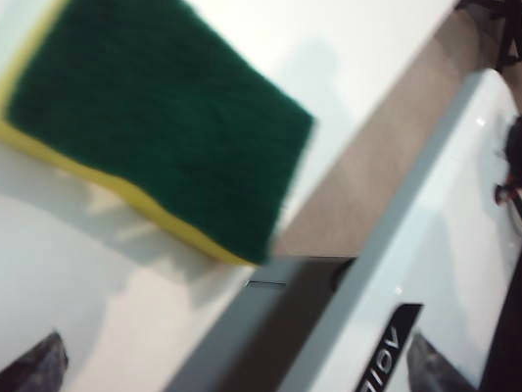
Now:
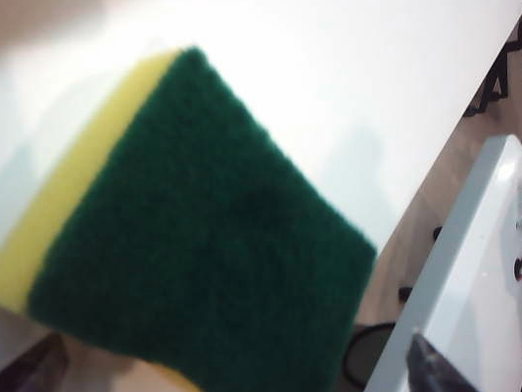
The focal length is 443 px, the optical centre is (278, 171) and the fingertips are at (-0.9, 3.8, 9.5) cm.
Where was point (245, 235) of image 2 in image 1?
[186, 95]
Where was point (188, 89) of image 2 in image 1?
out of view
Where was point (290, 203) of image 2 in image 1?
[226, 73]
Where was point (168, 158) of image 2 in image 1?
[107, 21]
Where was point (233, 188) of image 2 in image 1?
[168, 53]
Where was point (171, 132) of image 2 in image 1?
[107, 1]
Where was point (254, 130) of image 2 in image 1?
[181, 6]
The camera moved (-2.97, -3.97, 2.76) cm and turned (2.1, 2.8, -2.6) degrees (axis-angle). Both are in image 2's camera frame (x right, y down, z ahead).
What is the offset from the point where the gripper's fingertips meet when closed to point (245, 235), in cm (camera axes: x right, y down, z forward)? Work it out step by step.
Same point in image 1: (186, 95)
Lens distortion: small
Corrected for the turn = (186, 95) rotated by (-2.1, -2.8, 2.6) degrees = (167, 106)
Disparity in y = 106 - 235 = -129 px
Pixels from centre = 106 - 171 = -65 px
Depth = (focal length · move down - pixels from centre · move ahead) / disparity = (443 · (-3.97) - (-65) · 2.76) / (-129) = (-1758.71 - (-179.4)) / (-129) = -1579.31 / (-129) = 12.2 cm
Right of the camera = (x - centre x) · depth / focal length = (245 - 278) · 12.2 / 443 = -0.9 cm
Down from the camera = (y - centre y) · depth / focal length = (235 - 171) · 12.2 / 443 = 1.8 cm
Offset = (right, down, depth) - fingertips = (-0.9, 1.8, 12.2) - (-0.9, 3.8, 9.5) = (0.0, -2.0, 2.7) cm
Is that point where the fingertips would close? no
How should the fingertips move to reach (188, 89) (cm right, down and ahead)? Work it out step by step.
Same point in image 1: out of view, so can't triangulate
Estimated depth ≈ 10.8 cm
Right of the camera = (x - centre x) · depth / focal length = (188 - 278) · 10.8 / 443 = -2.2 cm
Down from the camera = (y - centre y) · depth / focal length = (89 - 171) · 10.8 / 443 = -2.0 cm
Offset = (right, down, depth) - fingertips = (-2.2, -2.0, 10.8) - (-0.9, 3.8, 9.5) = (-1.3, -5.8, 1.3) cm
Is that point where the fingertips would close? no
